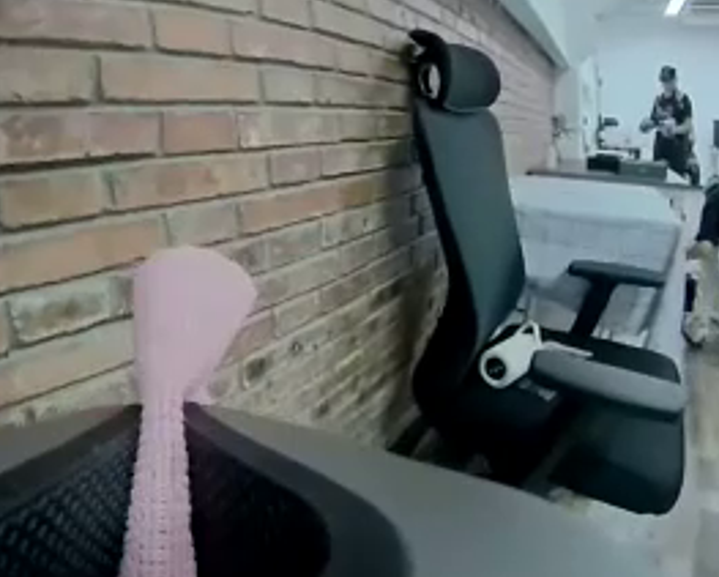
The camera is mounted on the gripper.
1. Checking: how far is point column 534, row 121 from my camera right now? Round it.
2.35m.
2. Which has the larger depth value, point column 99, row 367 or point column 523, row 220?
Point column 523, row 220.
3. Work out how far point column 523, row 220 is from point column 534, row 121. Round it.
1.44m.
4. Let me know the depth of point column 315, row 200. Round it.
0.66m.
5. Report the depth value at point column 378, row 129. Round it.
0.80m.
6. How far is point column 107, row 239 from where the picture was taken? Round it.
0.36m.
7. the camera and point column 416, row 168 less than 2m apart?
Yes.
